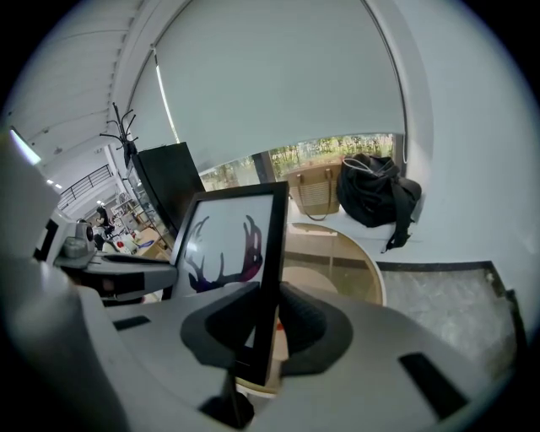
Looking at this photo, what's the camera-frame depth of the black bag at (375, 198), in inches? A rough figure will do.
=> 17 inches
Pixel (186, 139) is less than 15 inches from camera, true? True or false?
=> False
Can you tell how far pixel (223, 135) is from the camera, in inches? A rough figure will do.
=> 32 inches
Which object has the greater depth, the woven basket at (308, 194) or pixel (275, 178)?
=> Pixel (275, 178)
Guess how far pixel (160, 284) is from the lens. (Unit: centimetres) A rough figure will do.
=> 11 centimetres
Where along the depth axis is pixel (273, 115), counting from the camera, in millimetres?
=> 617 millimetres
